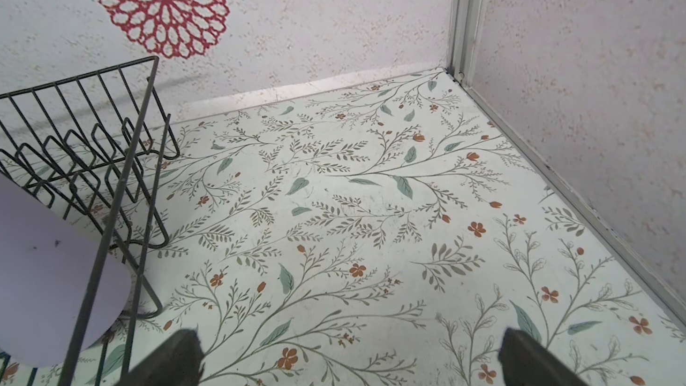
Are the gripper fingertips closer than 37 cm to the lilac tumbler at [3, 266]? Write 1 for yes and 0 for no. 1
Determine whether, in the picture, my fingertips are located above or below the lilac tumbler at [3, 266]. below
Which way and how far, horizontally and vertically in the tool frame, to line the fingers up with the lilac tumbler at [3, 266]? left by 21.5 cm, down by 5.1 cm
